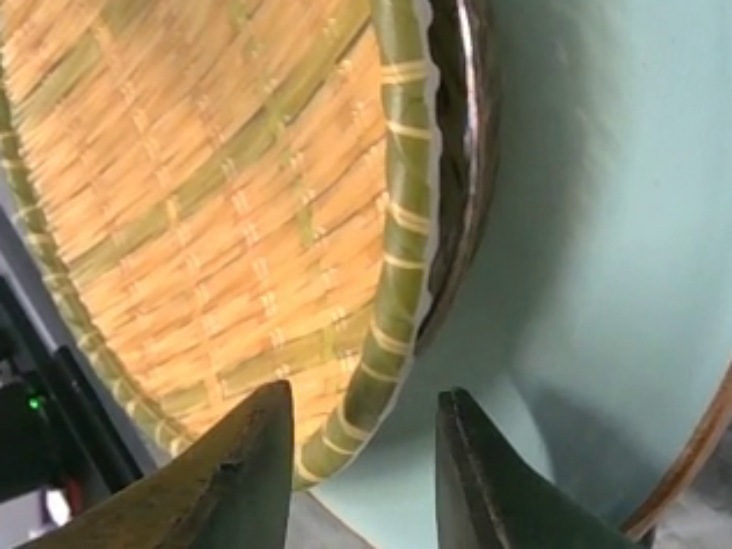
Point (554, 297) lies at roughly 13.5 cm from the camera.
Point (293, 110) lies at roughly 16.4 cm from the camera.
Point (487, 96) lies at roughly 12.7 cm from the camera.
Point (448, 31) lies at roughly 12.2 cm from the camera.
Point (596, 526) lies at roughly 8.6 cm from the camera.
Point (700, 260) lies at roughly 10.6 cm from the camera.
